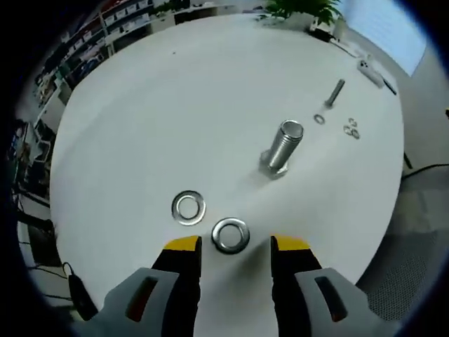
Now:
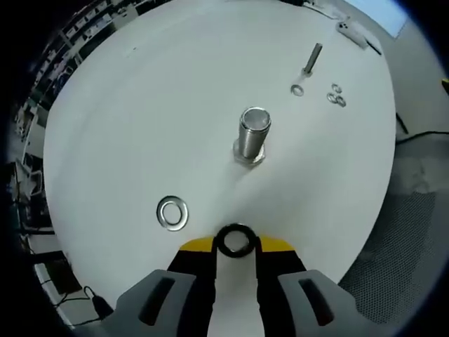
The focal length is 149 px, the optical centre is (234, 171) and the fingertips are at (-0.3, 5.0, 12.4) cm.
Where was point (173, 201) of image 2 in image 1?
[193, 196]
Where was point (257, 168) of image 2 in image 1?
[278, 179]
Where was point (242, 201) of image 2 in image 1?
[260, 207]
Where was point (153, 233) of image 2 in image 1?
[162, 224]
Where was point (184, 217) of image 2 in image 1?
[200, 213]
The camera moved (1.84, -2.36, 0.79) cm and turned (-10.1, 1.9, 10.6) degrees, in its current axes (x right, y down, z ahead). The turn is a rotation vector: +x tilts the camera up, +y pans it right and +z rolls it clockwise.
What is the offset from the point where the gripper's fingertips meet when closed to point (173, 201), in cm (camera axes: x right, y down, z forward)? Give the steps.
In image 1: (193, 196)
Lens distortion: small
With the camera's turn undone = (193, 196) rotated by (10.1, -1.9, -10.6) degrees = (191, 177)
Disparity in y = 177 − 201 = -24 px
Pixels from centre = 177 − 171 = 6 px
Depth = (focal length × move down − pixels from centre × move ahead) ÷ disparity = (149 × (-2.36) − 6 × 0.79) ÷ (-24) = (-351.64 − 4.74) ÷ (-24) = -356.38 ÷ (-24) = 14.8 cm
Right of the camera ≈ -6.6 cm
Down from the camera ≈ 3.2 cm
From the fingertips = (right, down, depth) − fingertips = (-6.6, 3.2, 14.8) − (-0.3, 5.0, 12.4) = (-6.3, -1.8, 2.4) cm
Would closing now pinch that exact spot? no
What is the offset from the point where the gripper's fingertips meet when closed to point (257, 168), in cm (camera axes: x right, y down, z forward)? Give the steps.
In image 1: (278, 179)
Lens distortion: small
With the camera's turn undone = (278, 179) rotated by (10.1, -1.9, -10.6) degrees = (271, 145)
Disparity in y = 145 − 168 = -23 px
Pixels from centre = 145 − 171 = -26 px
Depth = (focal length × move down − pixels from centre × move ahead) ÷ disparity = (149 × (-2.36) − (-26) × 0.79) ÷ (-23) = (-351.64 − (-20.54)) ÷ (-23) = -331.1 ÷ (-23) = 14.4 cm
Right of the camera = (x − centre x) × depth ÷ focal length = (257 − 234) × 14.4 ÷ 149 = 2.2 cm
Down from the camera = (y − centre y) × depth ÷ focal length = (168 − 171) × 14.4 ÷ 149 = -0.3 cm
From the fingertips = (right, down, depth) − fingertips = (2.2, -0.3, 14.4) − (-0.3, 5.0, 12.4) = (2.5, -5.3, 2.0) cm
Would closing now pinch that exact spot? no
